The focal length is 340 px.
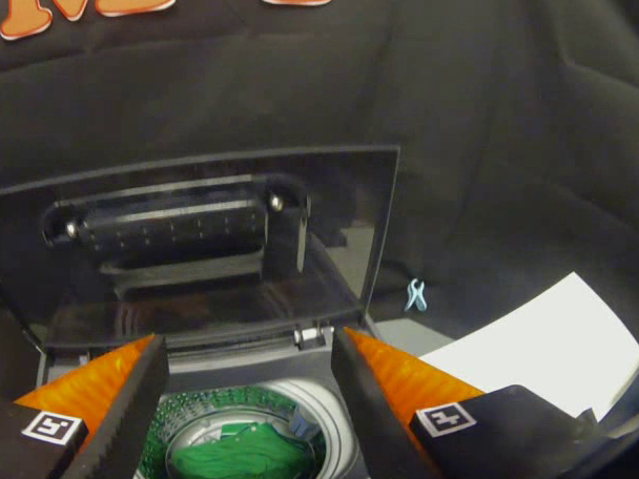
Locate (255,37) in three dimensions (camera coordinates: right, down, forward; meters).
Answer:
(-0.101, -0.436, 0.536)

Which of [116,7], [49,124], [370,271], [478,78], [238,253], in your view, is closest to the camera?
[238,253]

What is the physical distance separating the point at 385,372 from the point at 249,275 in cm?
19.8

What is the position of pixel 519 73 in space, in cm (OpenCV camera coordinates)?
(54.5, -45.0, 67.2)

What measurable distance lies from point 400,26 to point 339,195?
0.61 metres

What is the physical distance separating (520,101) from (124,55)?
92.7 centimetres

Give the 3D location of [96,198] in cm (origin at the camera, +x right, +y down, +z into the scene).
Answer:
(-15.0, -3.0, 19.7)

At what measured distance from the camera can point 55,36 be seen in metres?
0.39

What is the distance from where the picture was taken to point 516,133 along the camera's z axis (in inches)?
30.43

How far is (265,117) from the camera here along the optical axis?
0.65 m

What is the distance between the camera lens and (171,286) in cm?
27.6

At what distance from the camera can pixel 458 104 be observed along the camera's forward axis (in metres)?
0.76

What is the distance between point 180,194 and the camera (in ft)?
0.72

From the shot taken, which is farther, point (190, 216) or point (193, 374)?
point (193, 374)

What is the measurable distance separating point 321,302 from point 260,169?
7.13 inches

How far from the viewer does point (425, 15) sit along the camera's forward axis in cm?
59.2

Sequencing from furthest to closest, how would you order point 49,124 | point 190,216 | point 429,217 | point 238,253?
point 429,217 > point 49,124 > point 238,253 > point 190,216

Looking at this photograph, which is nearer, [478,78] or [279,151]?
[279,151]

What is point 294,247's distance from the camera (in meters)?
0.29

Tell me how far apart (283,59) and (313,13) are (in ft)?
0.43

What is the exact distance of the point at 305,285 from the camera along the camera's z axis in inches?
12.83

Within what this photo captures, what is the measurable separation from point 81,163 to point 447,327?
1.35 metres

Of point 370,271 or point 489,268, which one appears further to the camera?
point 489,268
